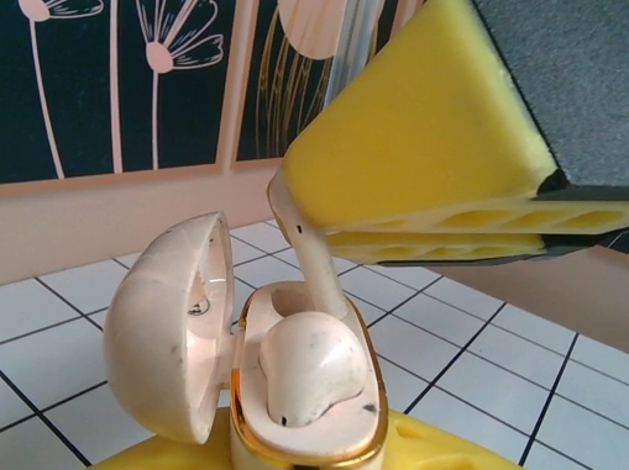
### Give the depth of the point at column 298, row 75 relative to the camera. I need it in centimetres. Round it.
80cm.

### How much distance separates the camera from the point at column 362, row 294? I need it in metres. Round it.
0.66m.

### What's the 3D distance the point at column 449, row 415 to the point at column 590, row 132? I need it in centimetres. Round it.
43cm.

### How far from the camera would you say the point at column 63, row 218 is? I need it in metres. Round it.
0.53m.

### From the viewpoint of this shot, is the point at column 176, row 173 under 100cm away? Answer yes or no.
Yes.

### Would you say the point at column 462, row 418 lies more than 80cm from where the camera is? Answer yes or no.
No.

